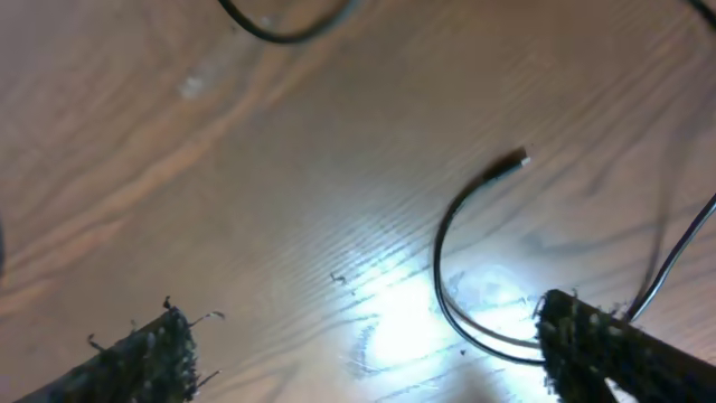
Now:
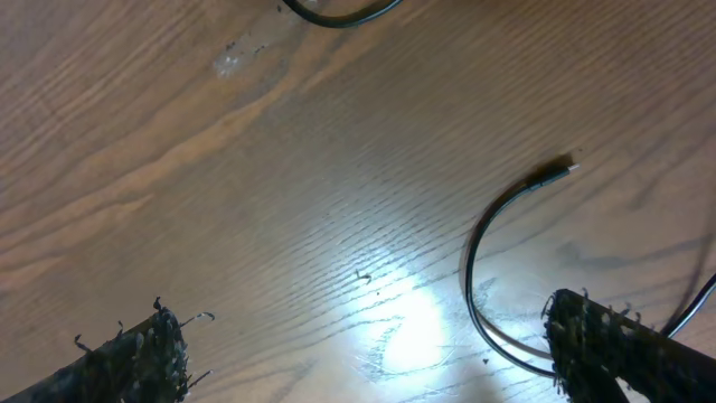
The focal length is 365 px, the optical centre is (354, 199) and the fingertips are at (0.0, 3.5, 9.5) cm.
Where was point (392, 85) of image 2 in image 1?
[347, 94]
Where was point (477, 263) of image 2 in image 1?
[444, 259]
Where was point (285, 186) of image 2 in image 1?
[257, 197]
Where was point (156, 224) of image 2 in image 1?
[139, 240]
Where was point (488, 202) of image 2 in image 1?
[449, 199]
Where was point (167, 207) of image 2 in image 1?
[148, 224]
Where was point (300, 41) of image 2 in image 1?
[257, 59]
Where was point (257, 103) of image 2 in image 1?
[223, 120]
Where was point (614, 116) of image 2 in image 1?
[561, 110]
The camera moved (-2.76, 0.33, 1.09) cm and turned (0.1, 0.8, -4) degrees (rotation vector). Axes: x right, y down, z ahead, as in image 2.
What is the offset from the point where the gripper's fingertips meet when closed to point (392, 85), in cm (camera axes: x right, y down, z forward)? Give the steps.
Match in image 1: (347, 94)
Lens distortion: small
With the camera's turn undone = (347, 94) rotated by (-0.1, -0.8, 4) degrees = (349, 94)
Disparity in x = 349 − 392 = -43 px
Pixels from centre = 349 − 354 = -5 px
Depth = (focal length × move right − pixels from centre × move ahead) ÷ disparity = (365 × (-2.76) − (-5) × 1.09) ÷ (-43) = (-1007.4 − (-5.45)) ÷ (-43) = -1001.95 ÷ (-43) = 23.3 cm
Right of the camera = (x − centre x) × depth ÷ focal length = (392 − 354) × 23.3 ÷ 365 = 2.4 cm
Down from the camera = (y − centre y) × depth ÷ focal length = (85 − 199) × 23.3 ÷ 365 = -7.3 cm
Offset = (right, down, depth) − fingertips = (2.4, -7.3, 23.3) − (0.0, 3.5, 9.5) = (2.4, -10.8, 13.8) cm
Between the fingers? no
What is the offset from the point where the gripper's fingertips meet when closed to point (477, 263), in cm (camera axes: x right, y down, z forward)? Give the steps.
Match in image 1: (444, 259)
Lens distortion: small
With the camera's turn undone = (444, 259) rotated by (-0.1, -0.8, 4) degrees = (434, 265)
Disparity in x = 434 − 477 = -43 px
Pixels from centre = 434 − 354 = 80 px
Depth = (focal length × move right − pixels from centre × move ahead) ÷ disparity = (365 × (-2.76) − 80 × 1.09) ÷ (-43) = (-1007.4 − 87.2) ÷ (-43) = -1094.6 ÷ (-43) = 25.5 cm
Right of the camera = (x − centre x) × depth ÷ focal length = (477 − 354) × 25.5 ÷ 365 = 8.6 cm
Down from the camera = (y − centre y) × depth ÷ focal length = (263 − 199) × 25.5 ÷ 365 = 4.5 cm
Offset = (right, down, depth) − fingertips = (8.6, 4.5, 25.5) − (0.0, 3.5, 9.5) = (8.6, 1.0, 16.0) cm
Between the fingers? no
